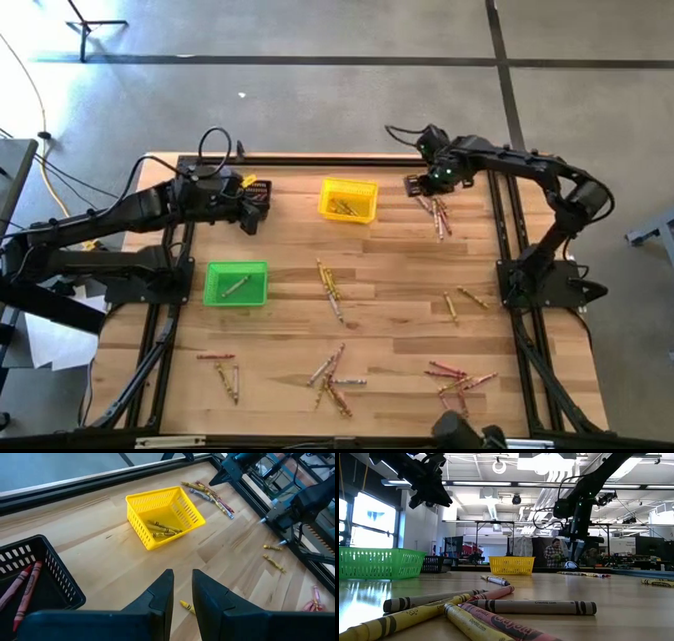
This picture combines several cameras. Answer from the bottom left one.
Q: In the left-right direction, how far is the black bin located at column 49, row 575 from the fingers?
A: 18.9 centimetres left, more or less.
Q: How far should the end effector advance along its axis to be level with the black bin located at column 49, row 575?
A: Close to 12.5 centimetres.
